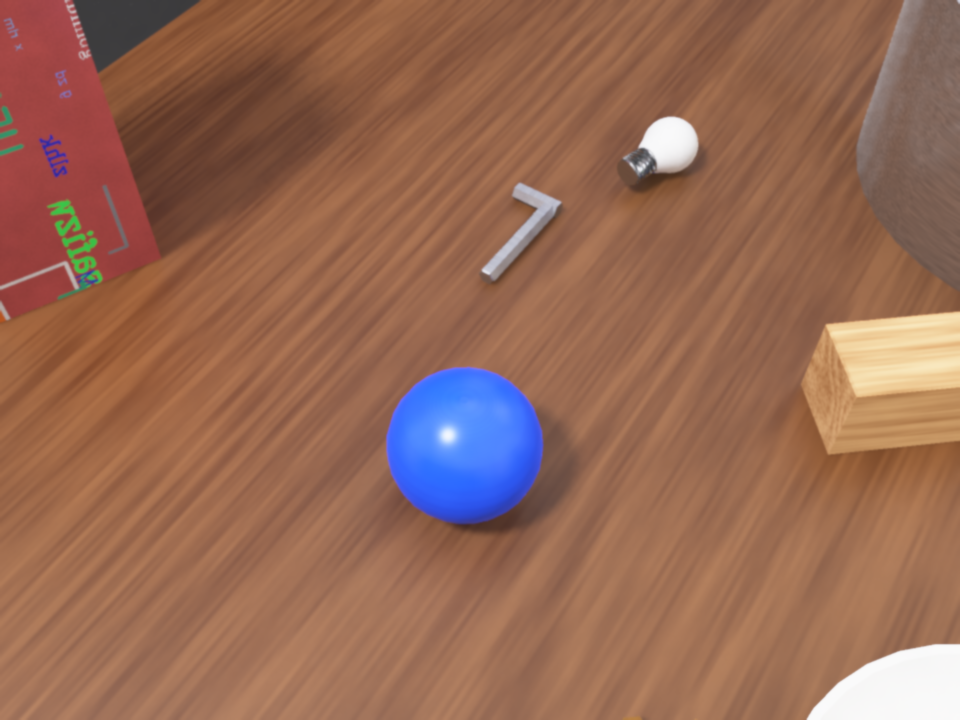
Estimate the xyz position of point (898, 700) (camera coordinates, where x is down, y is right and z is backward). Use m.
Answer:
(0.110, 0.135, -0.335)

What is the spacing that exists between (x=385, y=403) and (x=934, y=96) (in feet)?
0.852

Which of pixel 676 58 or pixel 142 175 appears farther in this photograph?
pixel 676 58

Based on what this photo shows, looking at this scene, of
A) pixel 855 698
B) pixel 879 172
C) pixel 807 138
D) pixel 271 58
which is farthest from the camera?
pixel 271 58

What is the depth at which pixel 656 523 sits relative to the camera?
0.393 m

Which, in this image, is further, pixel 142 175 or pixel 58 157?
pixel 142 175

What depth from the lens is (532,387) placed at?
1.417 ft

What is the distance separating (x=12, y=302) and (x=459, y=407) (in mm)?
217

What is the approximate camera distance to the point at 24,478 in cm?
40.4

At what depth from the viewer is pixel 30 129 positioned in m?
0.395

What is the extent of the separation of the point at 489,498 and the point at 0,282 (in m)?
0.232

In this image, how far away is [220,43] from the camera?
0.575 metres

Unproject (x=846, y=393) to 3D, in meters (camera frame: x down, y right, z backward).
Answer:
(0.013, 0.137, -0.389)

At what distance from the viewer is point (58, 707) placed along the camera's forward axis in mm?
350

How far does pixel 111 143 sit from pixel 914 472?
34.4 cm

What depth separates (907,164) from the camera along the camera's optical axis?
0.460 m

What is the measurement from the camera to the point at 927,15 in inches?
16.80
